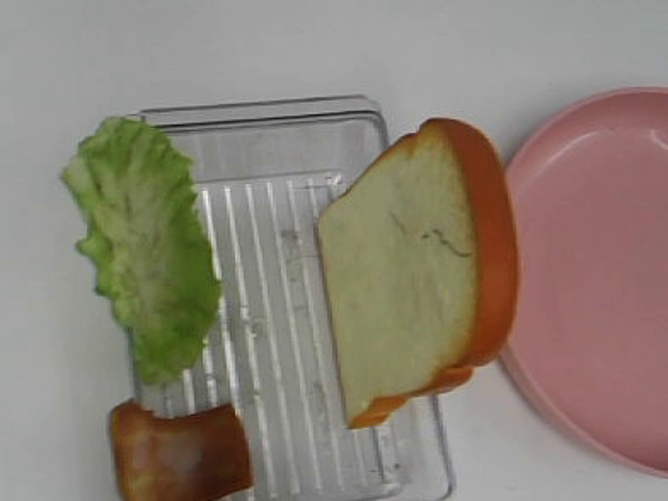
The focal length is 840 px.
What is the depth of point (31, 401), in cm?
39.1
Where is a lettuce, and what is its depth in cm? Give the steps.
Location: (126, 178)
Endpoints: (112, 117), (175, 377)
Apparent size = sqrt((175 - 112)^2 + (377 - 117)^2) = 268 px
Actual size ≈ 11.9 cm
Depth = focal length * actual size / apparent size = 840 * 11.9 / 268 = 37.3 cm
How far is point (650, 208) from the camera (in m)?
0.464
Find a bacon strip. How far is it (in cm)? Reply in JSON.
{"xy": [188, 460], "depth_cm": 39.0}
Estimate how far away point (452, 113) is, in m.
0.462
